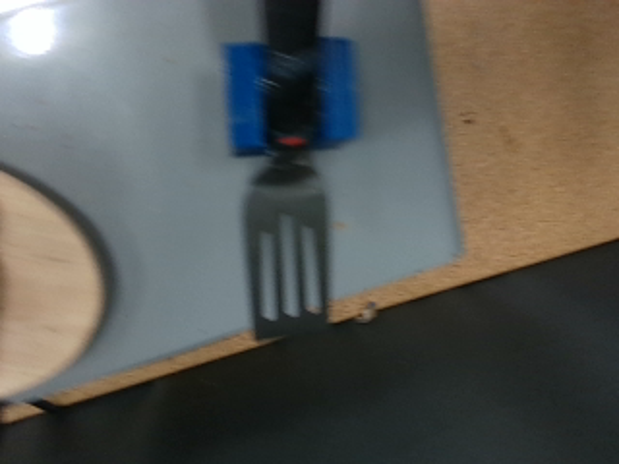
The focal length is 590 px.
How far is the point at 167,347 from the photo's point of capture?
0.302 meters

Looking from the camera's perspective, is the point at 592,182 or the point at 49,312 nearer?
the point at 49,312

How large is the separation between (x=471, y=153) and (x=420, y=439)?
274mm

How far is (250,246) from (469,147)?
33.4 centimetres

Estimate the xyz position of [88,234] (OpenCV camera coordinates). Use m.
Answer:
(-0.107, 0.003, 0.276)

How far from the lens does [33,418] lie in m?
0.566

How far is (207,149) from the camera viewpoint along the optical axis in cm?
27.4

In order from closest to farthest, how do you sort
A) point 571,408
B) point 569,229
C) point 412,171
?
point 412,171 → point 571,408 → point 569,229

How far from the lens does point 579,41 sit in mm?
549

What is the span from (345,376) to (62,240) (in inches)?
12.23

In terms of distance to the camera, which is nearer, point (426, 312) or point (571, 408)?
point (571, 408)

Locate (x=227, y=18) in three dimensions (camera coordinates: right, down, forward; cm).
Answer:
(-4.0, -9.1, 25.7)

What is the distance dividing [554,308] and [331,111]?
1.255 feet

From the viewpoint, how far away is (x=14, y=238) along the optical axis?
0.252 metres

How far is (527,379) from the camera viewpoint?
1.483ft

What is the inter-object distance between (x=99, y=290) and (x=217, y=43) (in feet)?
0.400

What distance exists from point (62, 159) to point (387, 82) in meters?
0.151

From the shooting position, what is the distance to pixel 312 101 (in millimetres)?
232

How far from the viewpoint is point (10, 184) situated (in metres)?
0.246

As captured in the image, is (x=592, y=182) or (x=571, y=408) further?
(x=592, y=182)

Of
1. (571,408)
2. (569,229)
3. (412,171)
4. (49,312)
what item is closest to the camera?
(49,312)

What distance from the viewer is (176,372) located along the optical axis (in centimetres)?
57.9

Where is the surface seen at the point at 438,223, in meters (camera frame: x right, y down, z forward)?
(0.062, -0.003, 0.308)
